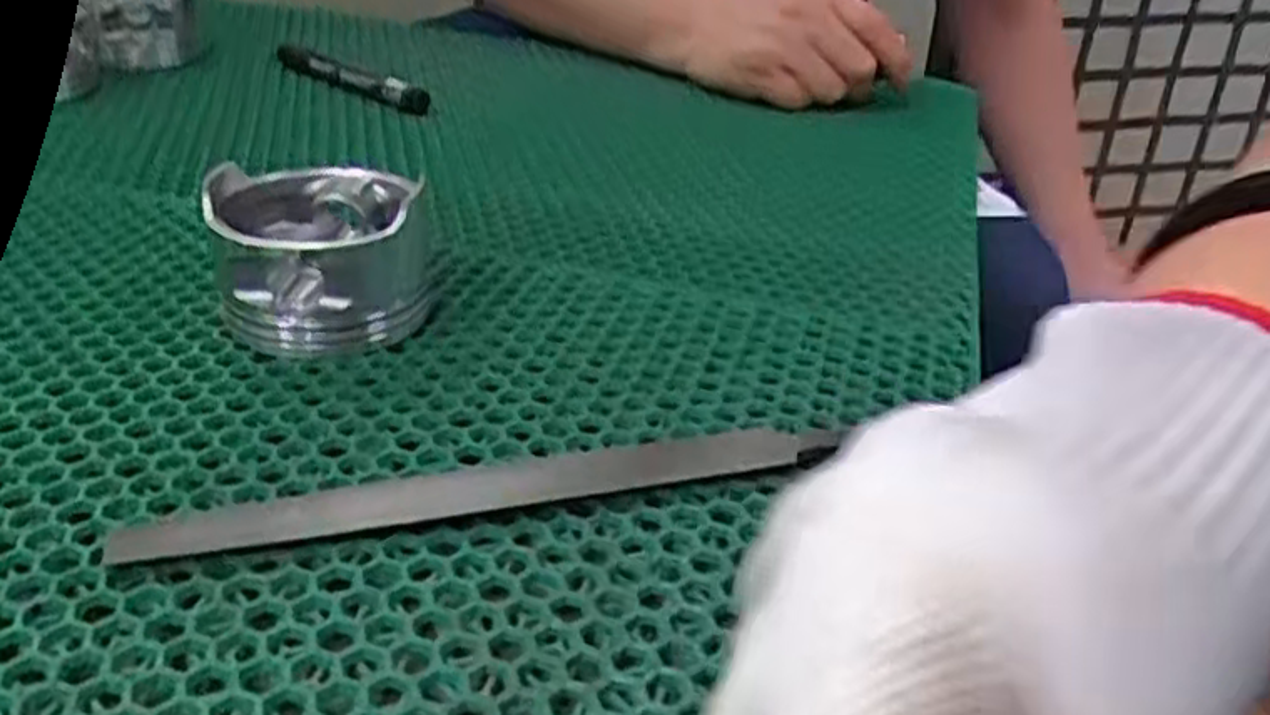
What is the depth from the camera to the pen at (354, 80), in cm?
67.0
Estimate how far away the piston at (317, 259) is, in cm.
40.1
